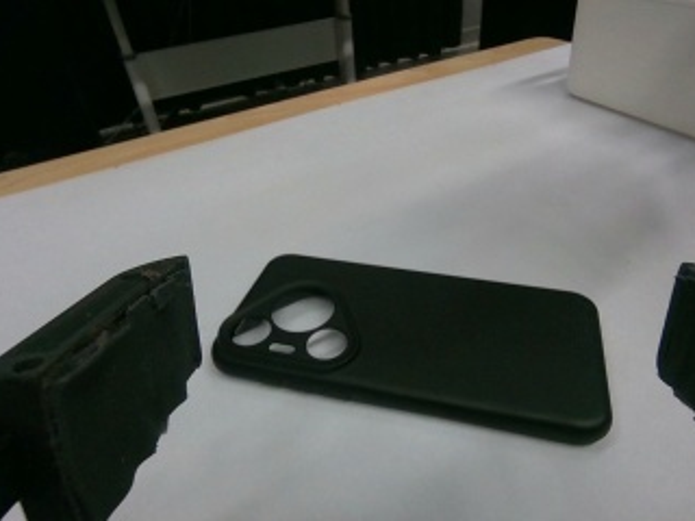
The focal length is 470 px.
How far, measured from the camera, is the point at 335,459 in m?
0.174

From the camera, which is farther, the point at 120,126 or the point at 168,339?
the point at 120,126

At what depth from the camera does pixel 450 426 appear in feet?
0.590

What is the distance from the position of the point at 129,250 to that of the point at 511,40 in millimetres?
1426

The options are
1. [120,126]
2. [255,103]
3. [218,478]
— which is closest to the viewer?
[218,478]

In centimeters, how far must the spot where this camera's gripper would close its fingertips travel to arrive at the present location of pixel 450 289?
11.7

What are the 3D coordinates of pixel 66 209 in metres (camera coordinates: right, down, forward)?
(-0.188, -0.034, 0.331)

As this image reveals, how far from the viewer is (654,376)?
0.616ft

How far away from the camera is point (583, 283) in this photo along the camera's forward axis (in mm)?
234

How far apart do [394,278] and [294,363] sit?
0.218 ft

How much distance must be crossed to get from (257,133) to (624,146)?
297 mm

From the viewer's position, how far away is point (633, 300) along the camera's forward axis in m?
0.222

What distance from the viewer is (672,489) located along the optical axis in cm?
15.2

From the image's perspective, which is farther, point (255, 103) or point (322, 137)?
point (255, 103)

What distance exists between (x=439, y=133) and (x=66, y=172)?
317mm

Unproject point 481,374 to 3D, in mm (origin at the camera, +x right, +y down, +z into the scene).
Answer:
(54, 46, 185)

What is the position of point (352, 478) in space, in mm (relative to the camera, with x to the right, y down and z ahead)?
(2, 78, 168)

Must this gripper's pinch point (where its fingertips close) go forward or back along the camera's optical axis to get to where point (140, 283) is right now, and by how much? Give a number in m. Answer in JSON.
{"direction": "back", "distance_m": 0.032}

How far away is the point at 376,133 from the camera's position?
1.293ft

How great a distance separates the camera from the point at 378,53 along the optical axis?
7.837ft

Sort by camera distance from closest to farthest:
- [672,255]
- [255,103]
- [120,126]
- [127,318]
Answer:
[127,318] < [672,255] < [120,126] < [255,103]

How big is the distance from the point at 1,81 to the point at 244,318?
172.5cm

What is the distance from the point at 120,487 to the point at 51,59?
1672mm

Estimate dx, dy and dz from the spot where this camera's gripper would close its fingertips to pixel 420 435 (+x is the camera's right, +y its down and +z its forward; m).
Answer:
(0.009, 0.059, 0.066)

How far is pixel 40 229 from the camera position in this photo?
0.314 meters

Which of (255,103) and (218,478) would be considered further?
(255,103)

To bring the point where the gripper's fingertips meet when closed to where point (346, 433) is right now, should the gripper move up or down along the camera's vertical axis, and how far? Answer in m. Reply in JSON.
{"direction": "down", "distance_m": 0.059}
